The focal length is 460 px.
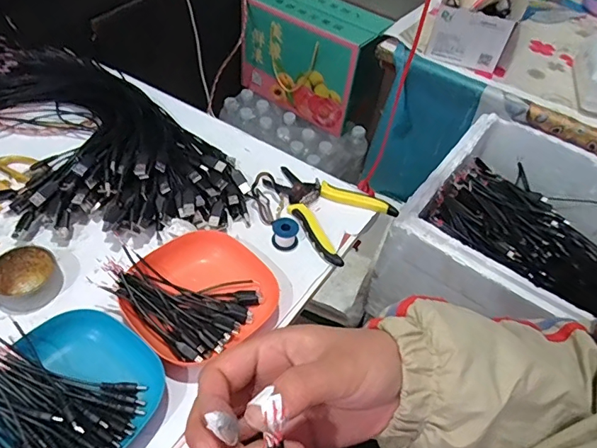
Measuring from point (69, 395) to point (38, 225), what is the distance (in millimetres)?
218

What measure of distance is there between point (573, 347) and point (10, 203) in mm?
578

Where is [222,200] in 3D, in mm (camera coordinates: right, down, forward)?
(-92, -28, 556)

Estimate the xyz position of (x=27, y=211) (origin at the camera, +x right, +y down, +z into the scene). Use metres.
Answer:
(-0.300, -0.013, 0.506)

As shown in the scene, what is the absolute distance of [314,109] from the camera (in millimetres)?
1128

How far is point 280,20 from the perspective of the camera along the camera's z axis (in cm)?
103.8

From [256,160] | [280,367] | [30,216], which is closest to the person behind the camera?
[280,367]

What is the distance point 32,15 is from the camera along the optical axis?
0.695m

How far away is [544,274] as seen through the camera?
609mm

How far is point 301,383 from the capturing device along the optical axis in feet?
0.743

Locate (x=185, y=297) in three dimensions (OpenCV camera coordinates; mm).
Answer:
(-113, 74, 461)

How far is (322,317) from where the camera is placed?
0.812m

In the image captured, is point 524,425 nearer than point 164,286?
Yes

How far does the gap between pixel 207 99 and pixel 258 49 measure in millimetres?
180

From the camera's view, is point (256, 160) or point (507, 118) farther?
point (507, 118)

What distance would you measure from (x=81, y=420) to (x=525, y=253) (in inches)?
21.21

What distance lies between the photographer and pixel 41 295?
0.461 meters

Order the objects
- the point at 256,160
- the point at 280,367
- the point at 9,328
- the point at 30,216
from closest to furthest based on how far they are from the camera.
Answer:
the point at 280,367
the point at 9,328
the point at 30,216
the point at 256,160

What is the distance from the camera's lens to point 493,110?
791 mm

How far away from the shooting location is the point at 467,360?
0.273 metres

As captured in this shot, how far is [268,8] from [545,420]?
3.193 feet

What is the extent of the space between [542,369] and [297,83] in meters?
0.934

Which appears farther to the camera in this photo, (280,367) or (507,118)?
(507,118)
